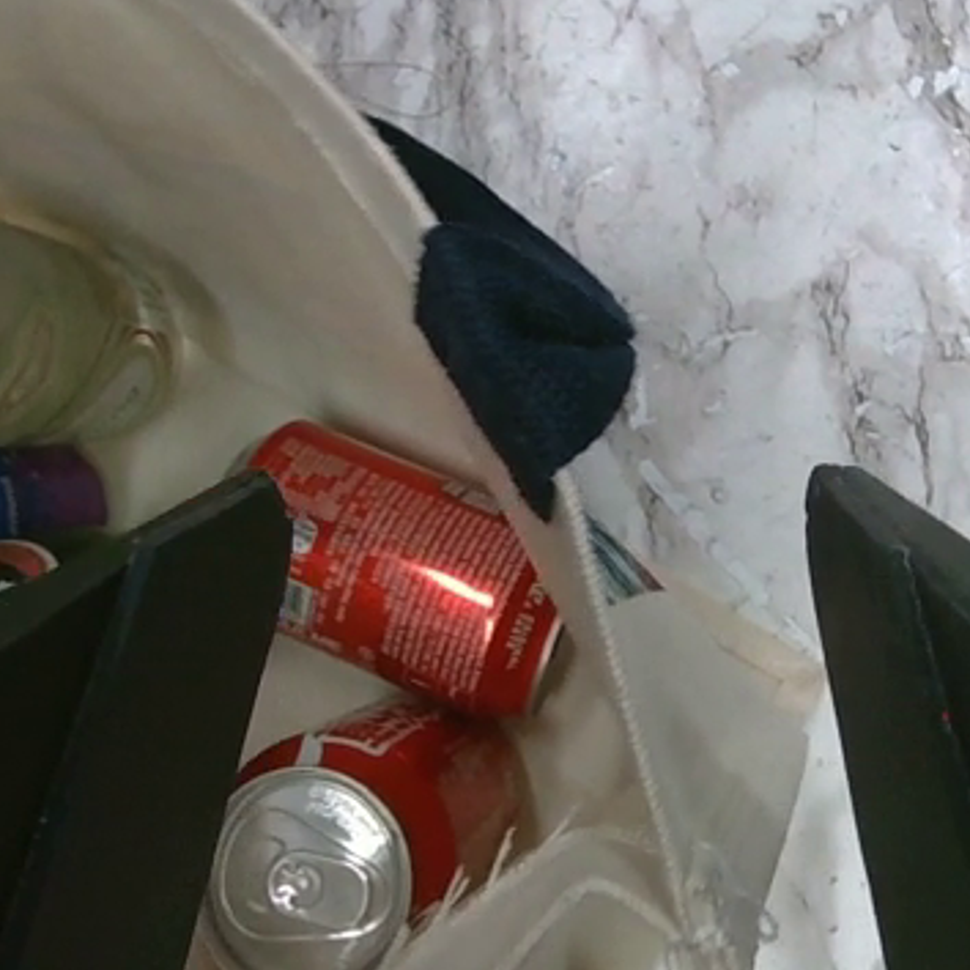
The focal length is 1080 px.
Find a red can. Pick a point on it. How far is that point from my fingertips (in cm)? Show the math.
Where the fingertips would meet: at (544, 493), depth ≈ 14.9 cm
Red can: at (412, 579), depth ≈ 31.2 cm
Forward = object depth - fingertip depth = 31.2 - 14.9 = 16.3 cm
Right of the fingertips ≈ -4.6 cm
Down from the fingertips ≈ 4.5 cm
Distance = √(forward² + right² + down²) = √(16.3² + (-4.6)² + 4.5²) = 17.5 cm
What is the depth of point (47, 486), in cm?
35.4
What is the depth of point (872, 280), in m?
0.38
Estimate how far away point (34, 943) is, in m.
0.08
